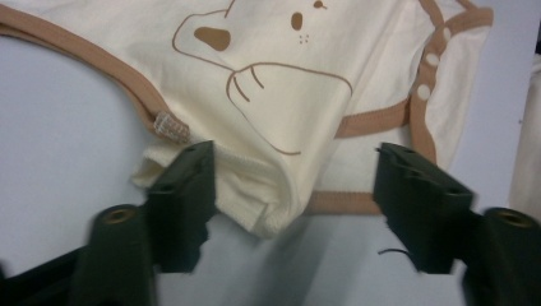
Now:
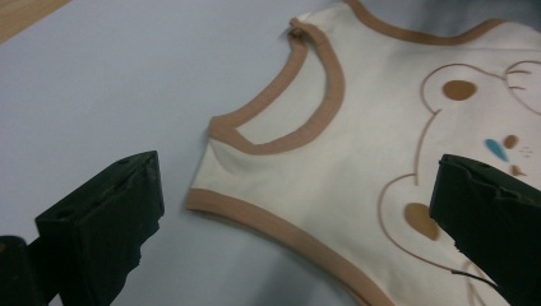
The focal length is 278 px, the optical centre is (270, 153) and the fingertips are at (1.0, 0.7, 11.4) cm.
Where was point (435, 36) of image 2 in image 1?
out of view
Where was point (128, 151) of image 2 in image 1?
out of view
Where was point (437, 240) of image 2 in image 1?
[221, 51]
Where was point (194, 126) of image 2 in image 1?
out of view
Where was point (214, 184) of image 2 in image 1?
[12, 4]
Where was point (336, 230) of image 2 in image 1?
[127, 43]
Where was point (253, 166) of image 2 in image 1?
out of view
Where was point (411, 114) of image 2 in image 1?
out of view
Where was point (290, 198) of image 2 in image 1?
[91, 20]
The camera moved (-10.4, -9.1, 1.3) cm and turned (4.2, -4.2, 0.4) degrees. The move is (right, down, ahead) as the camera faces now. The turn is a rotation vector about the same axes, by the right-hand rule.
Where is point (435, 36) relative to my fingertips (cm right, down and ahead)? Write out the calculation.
Match in image 1: out of view, so can't triangulate
Depth by eye ≈ 23.2 cm
Right of the camera ≈ 13.9 cm
Down from the camera ≈ -9.9 cm
Offset = (right, down, depth) - fingertips = (13.9, -9.9, 23.2) - (1.0, 0.7, 11.4) = (12.9, -10.6, 11.8) cm
Between the fingers? no
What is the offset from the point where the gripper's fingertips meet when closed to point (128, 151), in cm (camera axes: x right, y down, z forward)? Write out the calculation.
Match in image 1: out of view, so can't triangulate
Depth by eye ≈ 17.1 cm
Right of the camera = (x - centre x) * depth / focal length = (128 - 270) * 17.1 / 278 = -8.7 cm
Down from the camera = (y - centre y) * depth / focal length = (151 - 153) * 17.1 / 278 = -0.1 cm
Offset = (right, down, depth) - fingertips = (-8.7, -0.1, 17.1) - (1.0, 0.7, 11.4) = (-9.7, -0.8, 5.7) cm
Between the fingers? no
